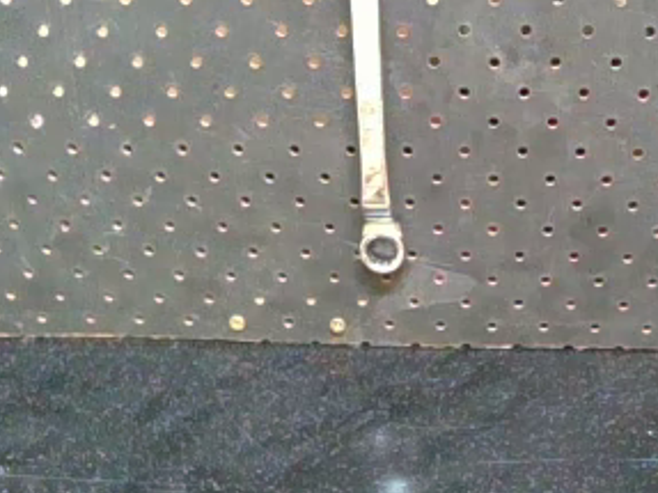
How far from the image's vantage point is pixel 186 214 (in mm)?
379

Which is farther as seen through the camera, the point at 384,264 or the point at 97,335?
the point at 97,335

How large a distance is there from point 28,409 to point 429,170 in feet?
0.719

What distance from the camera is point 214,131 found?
357 mm

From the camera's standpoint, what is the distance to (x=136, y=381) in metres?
0.387

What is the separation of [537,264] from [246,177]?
14.4 cm

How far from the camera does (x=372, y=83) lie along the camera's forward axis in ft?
1.057

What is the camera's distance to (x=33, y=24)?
35.4 centimetres

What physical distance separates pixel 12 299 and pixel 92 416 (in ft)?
0.305

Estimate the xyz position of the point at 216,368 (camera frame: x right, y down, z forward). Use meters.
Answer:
(-0.055, 0.062, 0.389)

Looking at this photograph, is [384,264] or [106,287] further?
[106,287]

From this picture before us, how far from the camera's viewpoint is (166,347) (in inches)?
16.11

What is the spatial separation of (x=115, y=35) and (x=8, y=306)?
0.163 metres

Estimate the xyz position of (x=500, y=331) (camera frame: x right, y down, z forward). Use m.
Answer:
(0.088, 0.043, 0.370)

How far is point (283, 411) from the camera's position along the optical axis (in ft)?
1.160

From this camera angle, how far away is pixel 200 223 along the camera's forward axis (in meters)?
0.379

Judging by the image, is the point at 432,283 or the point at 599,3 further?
the point at 432,283

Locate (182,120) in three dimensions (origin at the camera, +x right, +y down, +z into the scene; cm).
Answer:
(-6.4, -5.7, 35.8)

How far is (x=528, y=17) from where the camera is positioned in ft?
0.999

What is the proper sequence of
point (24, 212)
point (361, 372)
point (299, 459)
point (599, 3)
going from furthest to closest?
point (24, 212) > point (361, 372) > point (299, 459) > point (599, 3)

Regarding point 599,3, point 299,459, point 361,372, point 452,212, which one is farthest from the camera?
point 361,372

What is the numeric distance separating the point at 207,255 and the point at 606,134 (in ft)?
0.661

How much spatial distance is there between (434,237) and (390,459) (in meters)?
0.107
